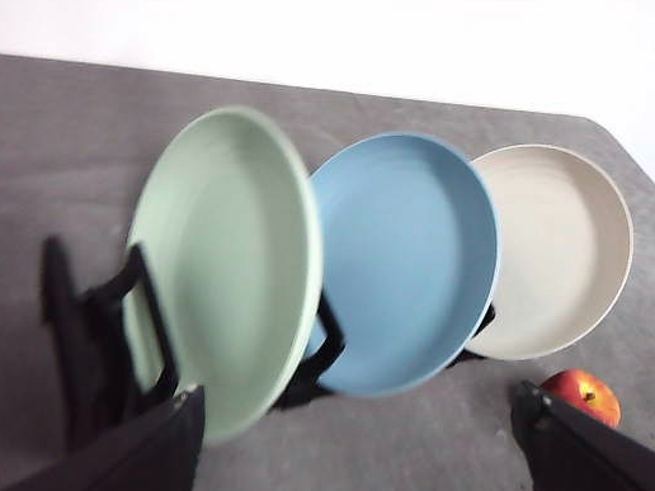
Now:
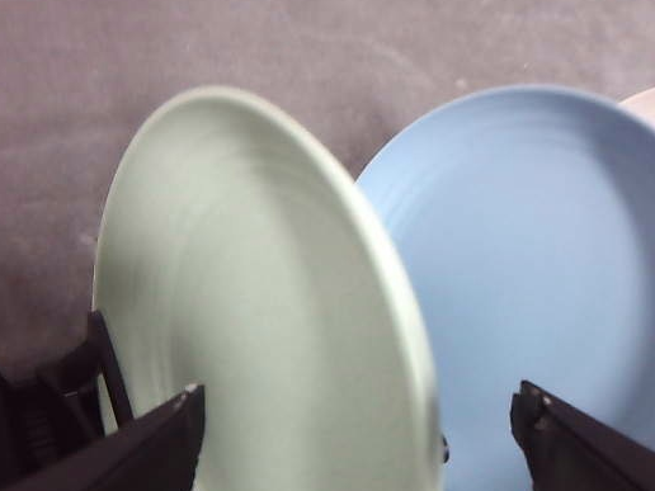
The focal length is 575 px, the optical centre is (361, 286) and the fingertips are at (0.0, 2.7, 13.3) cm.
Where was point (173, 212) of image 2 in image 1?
[184, 193]
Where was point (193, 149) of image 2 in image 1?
[201, 151]
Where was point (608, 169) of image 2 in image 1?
[442, 181]
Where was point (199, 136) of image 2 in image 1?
[211, 143]
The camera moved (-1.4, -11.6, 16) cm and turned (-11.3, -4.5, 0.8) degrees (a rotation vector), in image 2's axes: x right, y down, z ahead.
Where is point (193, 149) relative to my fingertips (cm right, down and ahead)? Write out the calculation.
Match in image 1: (201, 151)
Lens distortion: small
Corrected for the turn = (201, 151) rotated by (11.3, 4.5, -0.8) degrees = (237, 30)
Shift in y = 30 − 149 = -119 px
Pixels from centre = 30 − 286 = -256 px
Depth = (focal length × move down − pixels from centre × move ahead) / shift = (575 × (-11.6) − (-256) × 16) / (-119) = (-6670 − (-4096)) / (-119) = -2574 / (-119) = 21.6 cm
Right of the camera = (x − centre x) × depth / focal length = (193 − 361) × 21.6 / 575 = -6.3 cm
Down from the camera = (y − centre y) × depth / focal length = (149 − 286) × 21.6 / 575 = -5.1 cm
From the fingertips = (right, down, depth) − fingertips = (-6.3, -5.1, 21.6) − (0.0, 2.7, 13.3) = (-6.3, -7.8, 8.3) cm
Would the fingertips close on that exact spot? no
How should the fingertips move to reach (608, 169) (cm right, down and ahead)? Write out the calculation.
Match in image 1: (442, 181)
Lens distortion: small
Corrected for the turn = (442, 181) rotated by (11.3, 4.5, -0.8) degrees = (493, 54)
Shift in x = 493 − 608 = -115 px
Pixels from centre = 493 − 361 = 132 px
Depth = (focal length × move right − pixels from centre × move ahead) / shift = (575 × (-1.4) − 132 × 16) / (-115) = (-805 − 2112) / (-115) = -2917 / (-115) = 25.4 cm
Right of the camera = (x − centre x) × depth / focal length = (608 − 361) × 25.4 / 575 = 10.9 cm
Down from the camera = (y − centre y) × depth / focal length = (169 − 286) × 25.4 / 575 = -5.2 cm
From the fingertips = (right, down, depth) − fingertips = (10.9, -5.2, 25.4) − (0.0, 2.7, 13.3) = (10.9, -7.9, 12.1) cm
Would the fingertips close on that exact spot? no
